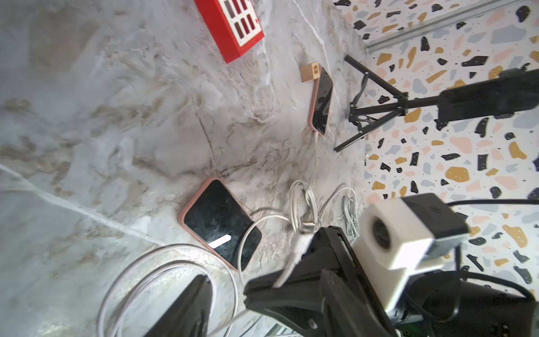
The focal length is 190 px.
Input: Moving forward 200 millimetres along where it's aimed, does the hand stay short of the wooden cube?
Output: Yes
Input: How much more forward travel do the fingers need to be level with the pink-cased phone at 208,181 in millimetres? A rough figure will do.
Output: 156 millimetres
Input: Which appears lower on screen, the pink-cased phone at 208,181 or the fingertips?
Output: The fingertips
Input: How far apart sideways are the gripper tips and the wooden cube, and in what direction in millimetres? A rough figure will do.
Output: 92 millimetres right
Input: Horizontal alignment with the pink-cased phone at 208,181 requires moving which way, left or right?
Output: Left
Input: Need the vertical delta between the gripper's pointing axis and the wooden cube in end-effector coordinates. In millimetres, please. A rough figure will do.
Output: 92 millimetres up
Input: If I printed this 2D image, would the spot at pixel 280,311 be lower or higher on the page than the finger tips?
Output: Lower
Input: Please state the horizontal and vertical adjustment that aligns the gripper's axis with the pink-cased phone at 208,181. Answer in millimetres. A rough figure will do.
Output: 76 millimetres left, 32 millimetres down
